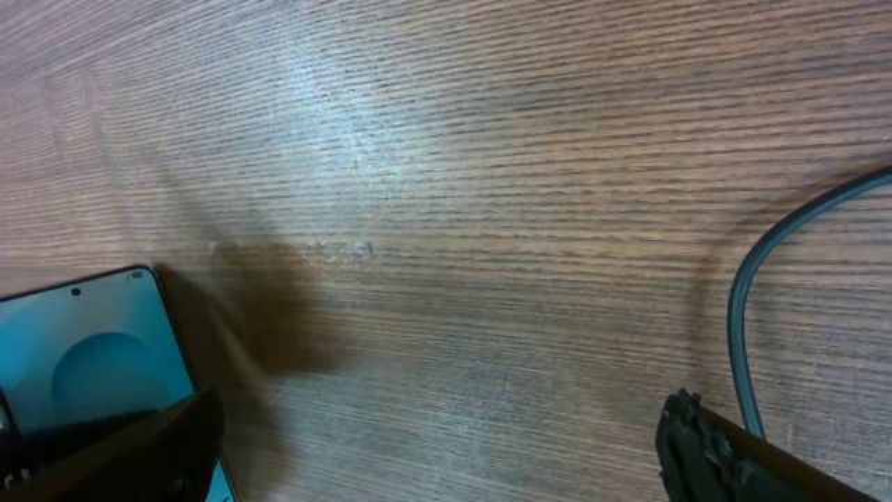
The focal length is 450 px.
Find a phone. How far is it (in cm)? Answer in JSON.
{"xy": [94, 364], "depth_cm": 18.8}
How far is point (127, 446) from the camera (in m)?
0.07
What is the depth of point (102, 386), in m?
0.19
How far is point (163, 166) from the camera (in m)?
0.21
